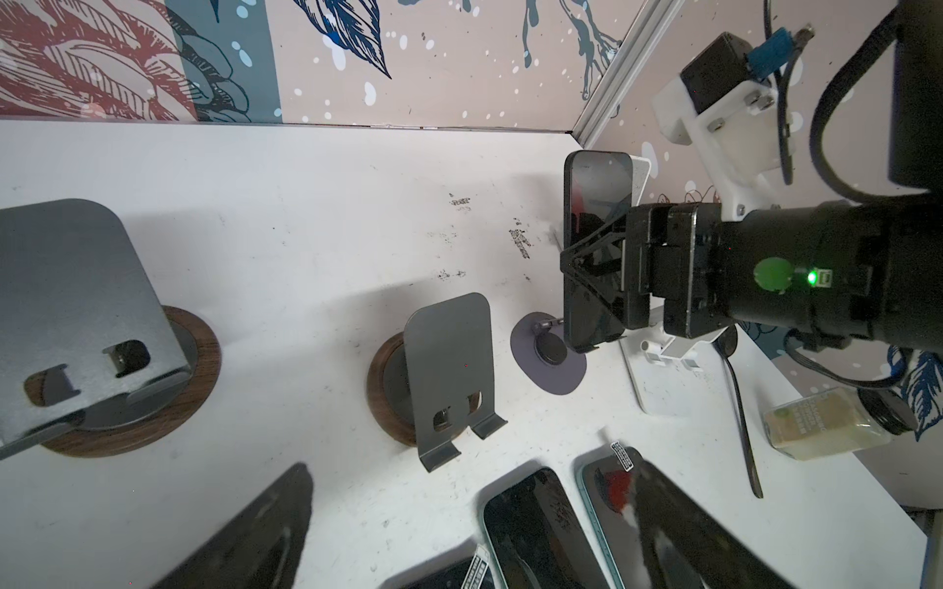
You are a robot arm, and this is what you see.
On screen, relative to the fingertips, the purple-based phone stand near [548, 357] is higher.
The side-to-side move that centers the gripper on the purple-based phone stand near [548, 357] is 0.081 m to the right.
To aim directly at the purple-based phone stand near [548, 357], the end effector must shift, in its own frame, down.
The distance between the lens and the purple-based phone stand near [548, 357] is 0.329 m.
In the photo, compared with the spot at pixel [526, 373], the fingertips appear lower.
